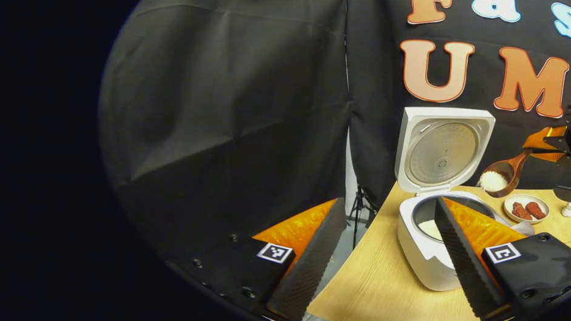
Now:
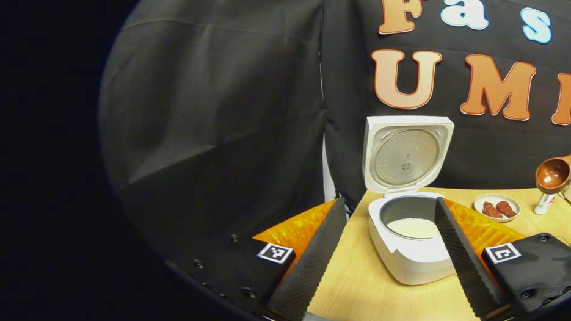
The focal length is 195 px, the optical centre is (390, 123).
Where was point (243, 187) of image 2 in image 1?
[261, 182]
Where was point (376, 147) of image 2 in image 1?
[414, 141]
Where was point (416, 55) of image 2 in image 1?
[447, 46]
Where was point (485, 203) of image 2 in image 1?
[515, 204]
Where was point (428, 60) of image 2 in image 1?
[460, 52]
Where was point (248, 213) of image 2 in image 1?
[265, 210]
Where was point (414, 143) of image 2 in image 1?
[454, 138]
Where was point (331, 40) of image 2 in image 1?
[357, 30]
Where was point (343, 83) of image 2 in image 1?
[371, 74]
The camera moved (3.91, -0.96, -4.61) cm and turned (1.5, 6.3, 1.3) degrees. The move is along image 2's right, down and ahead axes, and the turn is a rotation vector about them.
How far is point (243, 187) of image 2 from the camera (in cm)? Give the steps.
Same point in image 1: (261, 182)
Lens distortion: too large to triangulate
Depth by eye ≈ 49.0 cm
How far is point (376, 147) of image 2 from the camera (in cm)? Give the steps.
Same point in image 1: (414, 141)
Lens distortion: small
Without the rotation = (414, 141) rotated by (-1.5, -6.3, -1.3) degrees = (393, 146)
Disparity in x = 393 − 376 = 17 px
Pixels from centre = 393 − 390 = 3 px
Depth = (focal length × move right − pixels from centre × move ahead) / disparity = (195 × 3.91 − 3 × (-4.61)) / 17 = (762.45 − (-13.83)) / 17 = 776.28 / 17 = 45.7 cm
